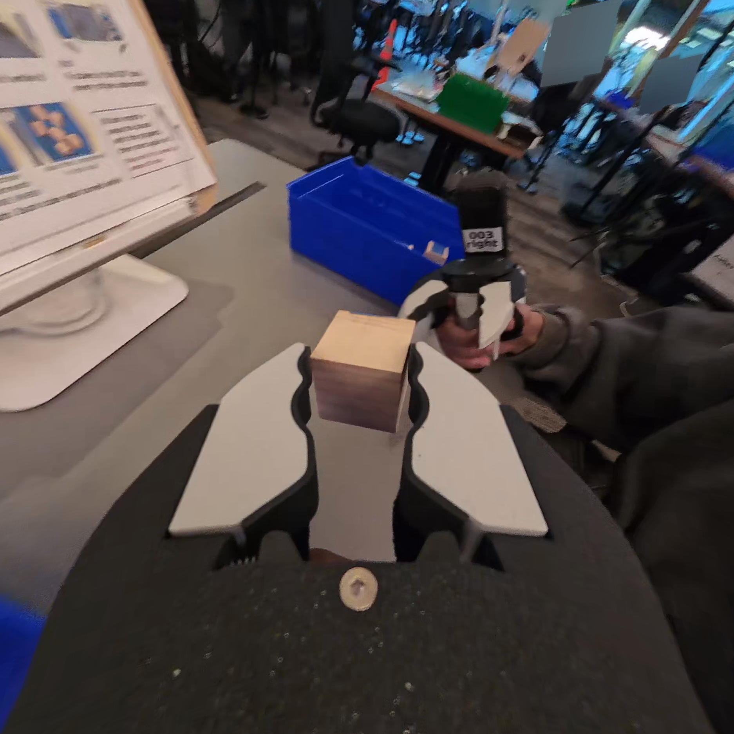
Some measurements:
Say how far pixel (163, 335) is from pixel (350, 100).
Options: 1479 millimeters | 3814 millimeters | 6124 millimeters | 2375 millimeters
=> 2375 millimeters
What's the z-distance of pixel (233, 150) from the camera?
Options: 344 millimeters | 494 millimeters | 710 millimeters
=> 710 millimeters
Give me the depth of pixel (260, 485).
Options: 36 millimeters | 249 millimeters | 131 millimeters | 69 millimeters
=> 69 millimeters
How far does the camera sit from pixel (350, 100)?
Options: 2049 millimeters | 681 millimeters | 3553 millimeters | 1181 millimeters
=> 2049 millimeters
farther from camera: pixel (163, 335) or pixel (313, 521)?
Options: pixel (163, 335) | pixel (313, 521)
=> pixel (163, 335)
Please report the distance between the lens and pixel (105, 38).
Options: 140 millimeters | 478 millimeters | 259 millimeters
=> 259 millimeters
